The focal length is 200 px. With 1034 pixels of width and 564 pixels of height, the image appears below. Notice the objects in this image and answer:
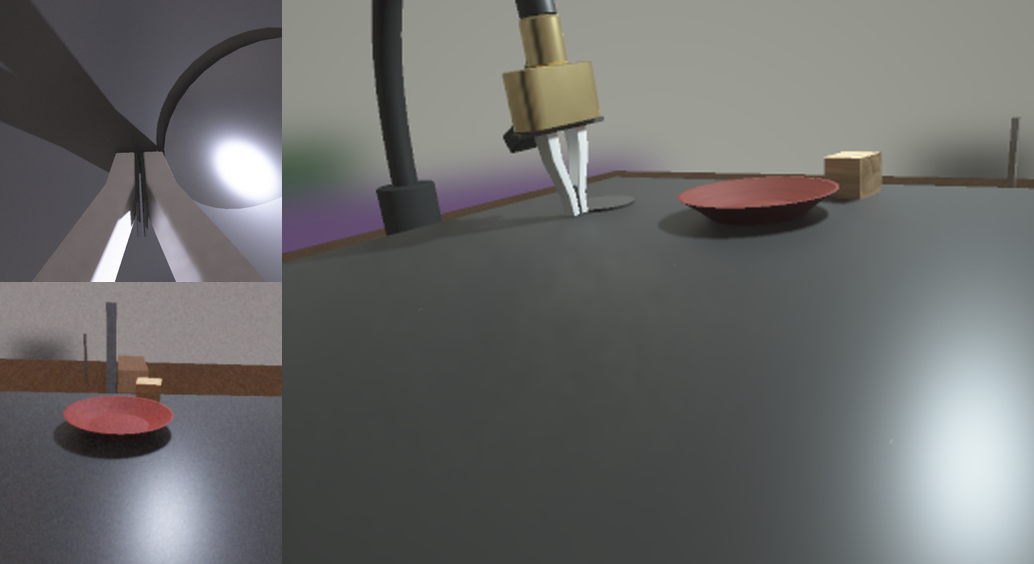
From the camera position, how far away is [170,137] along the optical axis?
0.089 metres

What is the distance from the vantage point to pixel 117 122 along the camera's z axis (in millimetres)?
87

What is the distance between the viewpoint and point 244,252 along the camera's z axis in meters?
0.139

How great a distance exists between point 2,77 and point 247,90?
0.322ft

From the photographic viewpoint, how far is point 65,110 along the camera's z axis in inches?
3.27

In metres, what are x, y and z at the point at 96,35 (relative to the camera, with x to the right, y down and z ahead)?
(-0.017, -0.039, 0.072)

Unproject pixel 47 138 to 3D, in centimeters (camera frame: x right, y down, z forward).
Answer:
(-4.3, -0.1, 8.8)

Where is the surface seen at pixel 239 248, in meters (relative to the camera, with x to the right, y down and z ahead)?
(0.067, 0.073, 0.136)

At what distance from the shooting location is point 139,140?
0.093m

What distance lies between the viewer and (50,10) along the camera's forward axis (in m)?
0.067

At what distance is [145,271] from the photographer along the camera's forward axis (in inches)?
5.53

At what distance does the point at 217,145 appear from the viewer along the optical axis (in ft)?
0.304

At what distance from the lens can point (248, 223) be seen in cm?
12.5

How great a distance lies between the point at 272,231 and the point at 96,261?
132 millimetres
